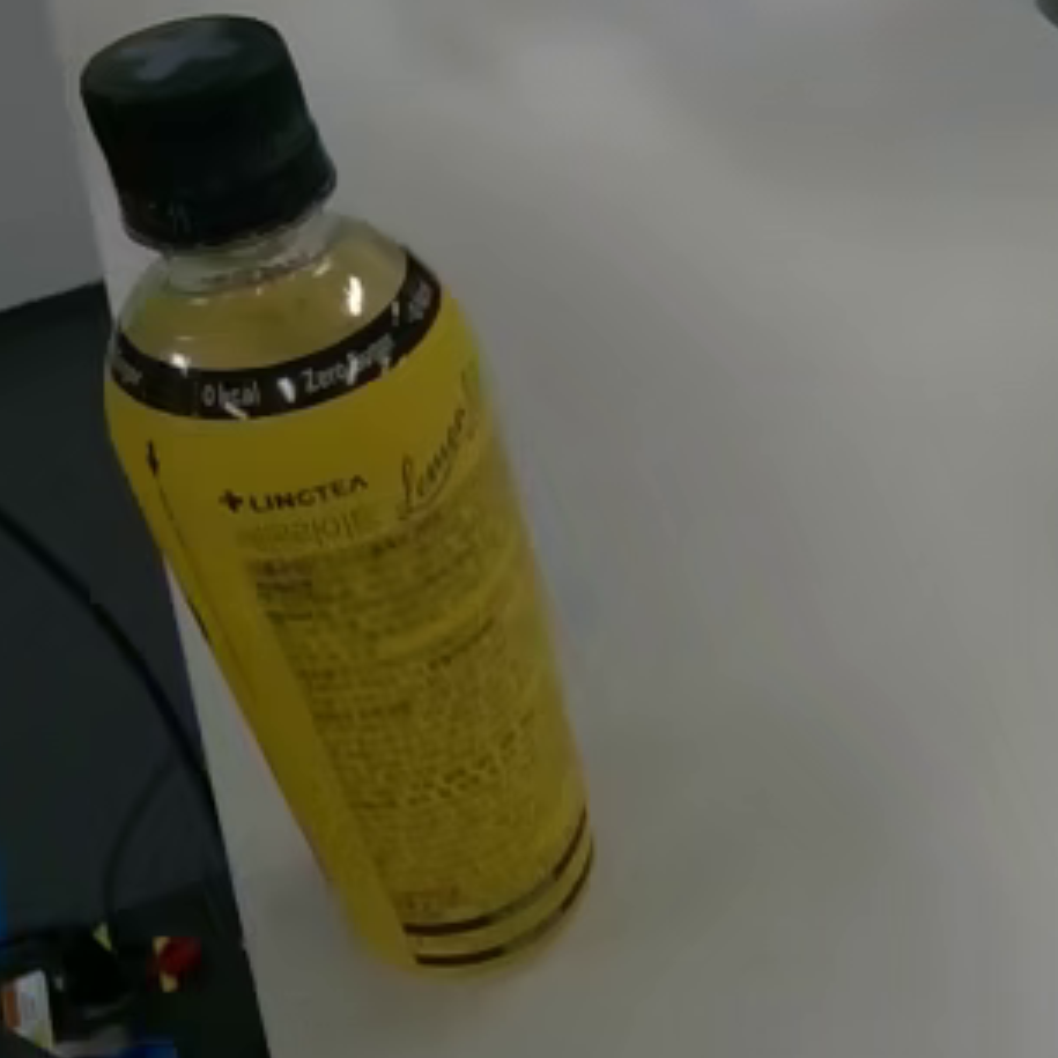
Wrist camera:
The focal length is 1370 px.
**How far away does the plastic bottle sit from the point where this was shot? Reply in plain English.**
Along the camera's viewing axis, the plastic bottle is 8.9 inches out.

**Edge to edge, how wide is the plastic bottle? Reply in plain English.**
The true width of the plastic bottle is 2.4 inches.

